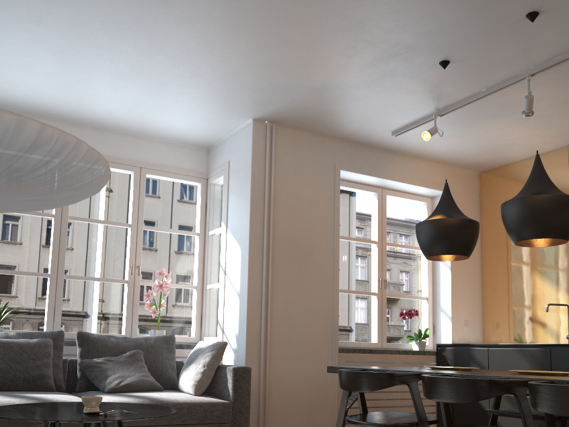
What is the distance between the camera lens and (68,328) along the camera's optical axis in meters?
54.0

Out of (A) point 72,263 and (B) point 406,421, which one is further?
(A) point 72,263

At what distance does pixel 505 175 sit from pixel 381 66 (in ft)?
8.94

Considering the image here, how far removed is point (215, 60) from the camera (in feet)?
14.1

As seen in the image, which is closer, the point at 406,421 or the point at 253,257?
the point at 406,421

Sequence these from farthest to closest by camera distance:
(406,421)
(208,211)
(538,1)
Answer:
(208,211)
(538,1)
(406,421)

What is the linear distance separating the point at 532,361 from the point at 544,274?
115cm

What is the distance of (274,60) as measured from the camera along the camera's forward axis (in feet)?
14.1

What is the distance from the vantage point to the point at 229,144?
572 cm

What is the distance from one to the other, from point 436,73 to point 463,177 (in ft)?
7.84

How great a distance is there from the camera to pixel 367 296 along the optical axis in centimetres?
5934

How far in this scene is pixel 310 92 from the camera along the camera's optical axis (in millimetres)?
4795

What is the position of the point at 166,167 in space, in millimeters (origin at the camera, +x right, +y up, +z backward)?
(-1153, 449, -5839)

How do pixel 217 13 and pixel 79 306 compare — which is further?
pixel 79 306

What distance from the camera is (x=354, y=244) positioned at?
180ft

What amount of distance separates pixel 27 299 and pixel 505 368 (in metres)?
55.6

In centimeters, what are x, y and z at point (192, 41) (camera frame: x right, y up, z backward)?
(-61, 114, -406)

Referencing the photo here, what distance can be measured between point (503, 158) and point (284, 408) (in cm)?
340

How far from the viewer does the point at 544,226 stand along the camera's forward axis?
10.7ft

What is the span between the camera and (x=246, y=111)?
5185mm

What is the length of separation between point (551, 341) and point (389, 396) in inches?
64.1

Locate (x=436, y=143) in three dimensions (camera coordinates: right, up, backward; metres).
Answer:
(1.45, 0.66, -5.86)

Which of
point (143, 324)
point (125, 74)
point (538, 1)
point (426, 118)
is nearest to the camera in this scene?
point (538, 1)
